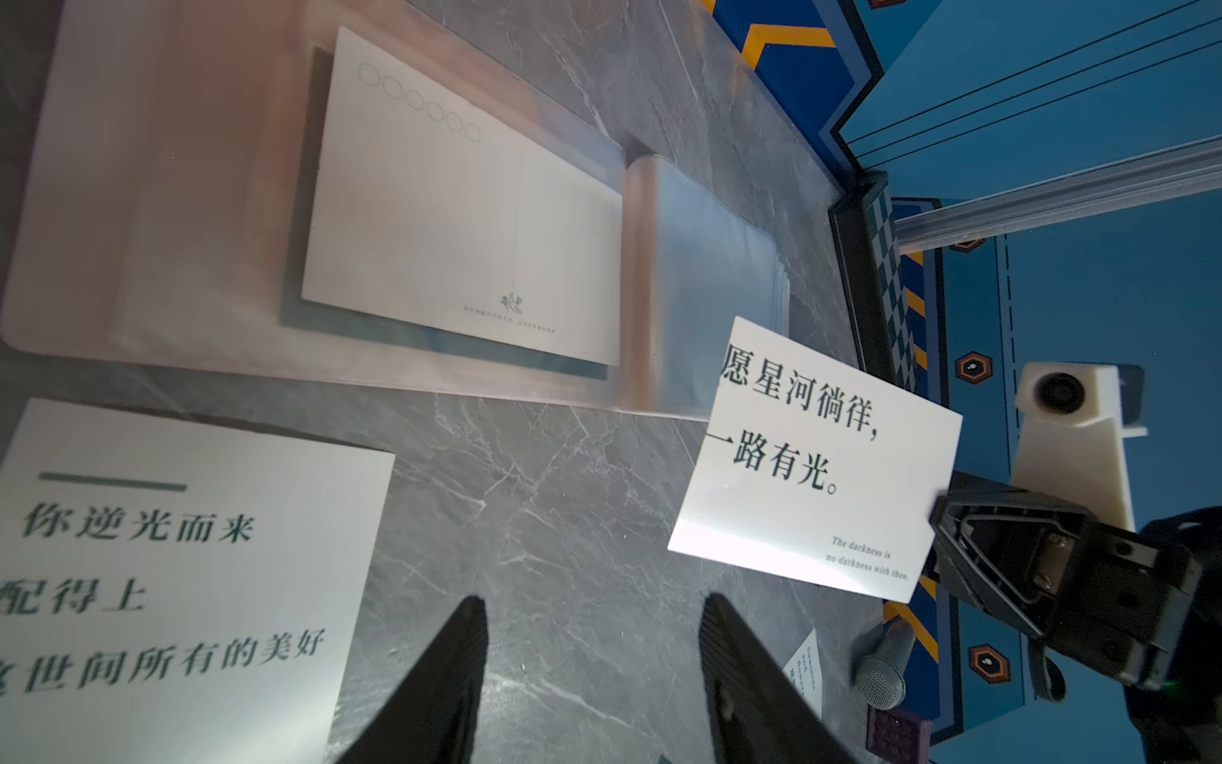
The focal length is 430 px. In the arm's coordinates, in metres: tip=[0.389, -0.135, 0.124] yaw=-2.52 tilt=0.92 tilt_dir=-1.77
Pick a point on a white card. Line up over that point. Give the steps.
White card: pixel (821, 518)
Going straight down, the gripper lands at: (410, 530)
Error right in the picture ≈ 0.140 m
Error up in the picture ≈ -0.001 m
Picture right, in the arm's axes = (cos(yaw), sin(yaw)) = (cos(-2.52), sin(-2.52)) = (-0.813, -0.582)
Picture up, in the arm's axes = (-sin(yaw), cos(yaw)) = (0.582, -0.813)
Move = error right × picture right + error up × picture up = 0.140 × (-0.813, -0.582) + (-0.001) × (0.582, -0.813) = (-0.114, -0.081) m
Goal = tip + move = (0.389, -0.135) + (-0.114, -0.081) = (0.275, -0.216) m
Distance to move = √((-0.114)² + (-0.081)²) = 0.140 m
Lined up to begin with (within 0.02 m)? 0.140 ≥ 0.02, so no
